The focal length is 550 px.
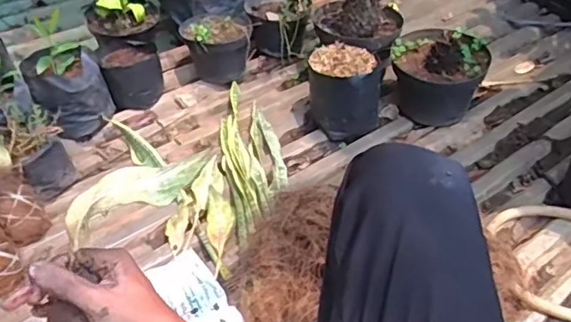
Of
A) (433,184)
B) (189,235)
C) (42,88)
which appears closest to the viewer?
(433,184)

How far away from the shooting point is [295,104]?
1.268 meters

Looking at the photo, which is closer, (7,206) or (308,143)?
(7,206)

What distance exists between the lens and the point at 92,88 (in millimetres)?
1161

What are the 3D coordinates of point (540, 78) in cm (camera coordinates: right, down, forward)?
(65.0, -21.0, 135.8)

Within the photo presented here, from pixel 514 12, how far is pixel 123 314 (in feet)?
4.969

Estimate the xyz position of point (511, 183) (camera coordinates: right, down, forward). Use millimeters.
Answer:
(460, 45, 1088)

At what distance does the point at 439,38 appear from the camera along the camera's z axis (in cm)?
116.9

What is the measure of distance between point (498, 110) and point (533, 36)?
38.6cm

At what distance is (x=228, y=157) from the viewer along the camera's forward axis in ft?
3.677

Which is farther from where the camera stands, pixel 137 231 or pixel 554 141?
pixel 554 141

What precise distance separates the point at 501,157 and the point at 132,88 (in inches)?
31.97

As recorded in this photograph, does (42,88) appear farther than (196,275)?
Yes

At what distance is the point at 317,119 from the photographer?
1.190 m

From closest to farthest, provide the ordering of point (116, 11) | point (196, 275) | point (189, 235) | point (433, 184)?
point (433, 184)
point (196, 275)
point (189, 235)
point (116, 11)

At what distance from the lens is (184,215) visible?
3.338ft

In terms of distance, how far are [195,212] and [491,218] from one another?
1.789 ft

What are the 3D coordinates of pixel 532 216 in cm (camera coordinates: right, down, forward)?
(47.0, 10.6, 101.7)

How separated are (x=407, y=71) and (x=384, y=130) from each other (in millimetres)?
141

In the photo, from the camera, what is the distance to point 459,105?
4.039ft

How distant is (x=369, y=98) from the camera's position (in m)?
1.160

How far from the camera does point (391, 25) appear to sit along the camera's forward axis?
50.53 inches

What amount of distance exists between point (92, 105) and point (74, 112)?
40 mm
